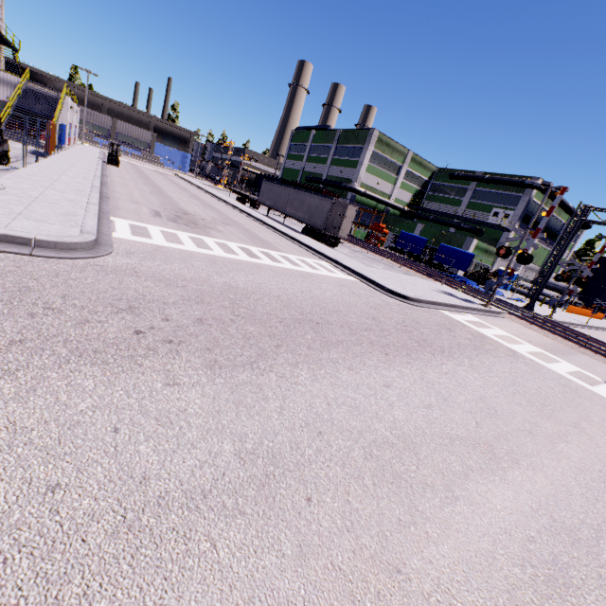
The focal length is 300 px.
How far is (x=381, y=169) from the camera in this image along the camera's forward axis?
46375mm

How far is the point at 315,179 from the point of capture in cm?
5075

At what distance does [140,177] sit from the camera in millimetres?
29781

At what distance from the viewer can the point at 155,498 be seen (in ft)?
8.48

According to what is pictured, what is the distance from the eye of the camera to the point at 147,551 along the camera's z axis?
222 cm

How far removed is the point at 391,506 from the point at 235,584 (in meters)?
1.80

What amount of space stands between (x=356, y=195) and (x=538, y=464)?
149 ft

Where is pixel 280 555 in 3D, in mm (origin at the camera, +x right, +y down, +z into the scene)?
(-182, 2066, 2480)

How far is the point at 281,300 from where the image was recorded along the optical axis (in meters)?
8.50

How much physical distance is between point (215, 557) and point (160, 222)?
13.1 m

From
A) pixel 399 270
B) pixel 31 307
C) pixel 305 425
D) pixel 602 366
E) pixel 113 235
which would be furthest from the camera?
pixel 399 270

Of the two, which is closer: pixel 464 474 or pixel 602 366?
pixel 464 474

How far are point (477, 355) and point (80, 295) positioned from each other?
10472 mm

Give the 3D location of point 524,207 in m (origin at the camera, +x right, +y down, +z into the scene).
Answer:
(29.85, -12.85, 40.91)

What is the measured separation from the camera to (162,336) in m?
4.92

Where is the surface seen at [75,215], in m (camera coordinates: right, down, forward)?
(-6.71, -2.58, 8.93)

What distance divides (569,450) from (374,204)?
4719cm

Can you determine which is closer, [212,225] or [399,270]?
[212,225]

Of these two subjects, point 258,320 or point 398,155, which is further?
point 398,155

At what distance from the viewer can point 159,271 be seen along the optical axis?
7.62 metres

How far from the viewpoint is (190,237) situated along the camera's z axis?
12312 mm

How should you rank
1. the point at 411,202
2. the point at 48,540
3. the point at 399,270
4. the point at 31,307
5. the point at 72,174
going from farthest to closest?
the point at 411,202
the point at 399,270
the point at 72,174
the point at 31,307
the point at 48,540

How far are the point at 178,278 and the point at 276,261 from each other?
6063 mm
